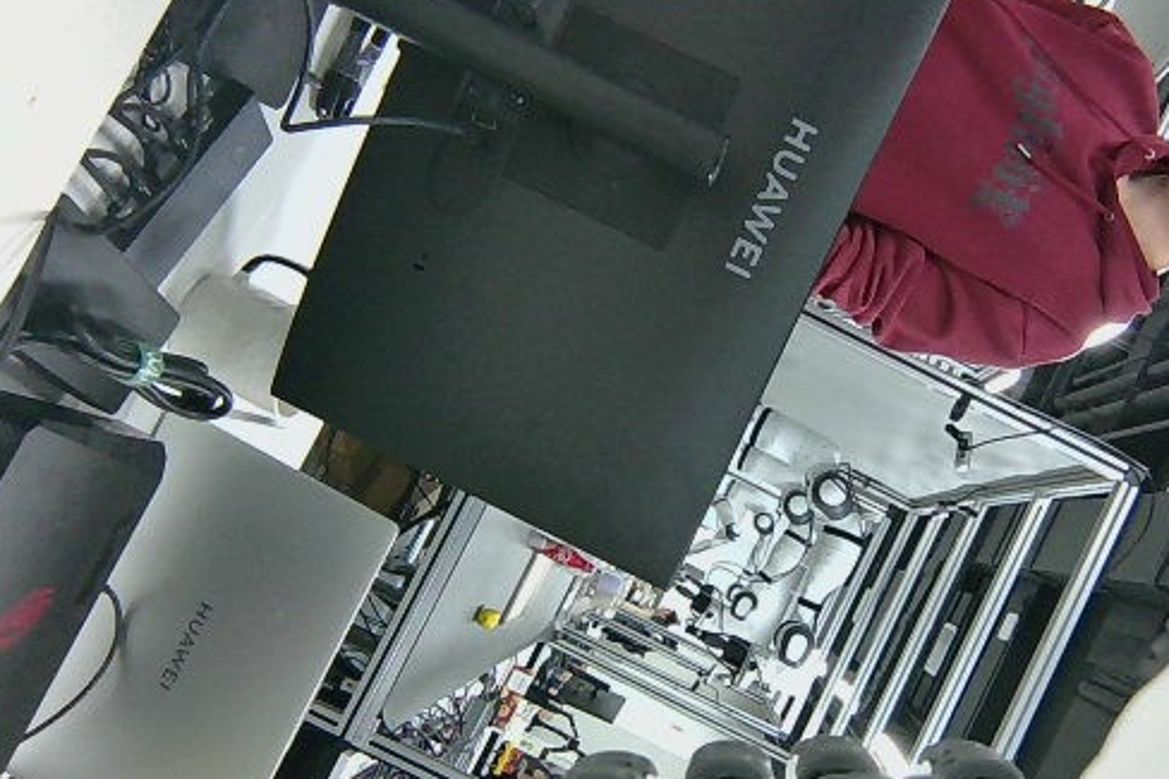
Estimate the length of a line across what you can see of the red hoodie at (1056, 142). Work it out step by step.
Physical size ≈ 48.2 cm
Edges: (953, 356), (1115, 20)
Size in pixels = √((1115 - 953)² + (356 - 20)²) = 373 px
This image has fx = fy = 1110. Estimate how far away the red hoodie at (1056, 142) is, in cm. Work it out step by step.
Distance = focal length × physical size / size in pixels = 1110 × 48.2 / 373 = 143.4 cm
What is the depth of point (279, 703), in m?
0.81
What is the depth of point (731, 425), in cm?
74.1
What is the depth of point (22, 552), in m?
0.68
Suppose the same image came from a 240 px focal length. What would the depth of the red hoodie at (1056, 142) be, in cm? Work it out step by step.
Distance = focal length × physical size / size in pixels = 240 × 48.2 / 373 = 31.0 cm
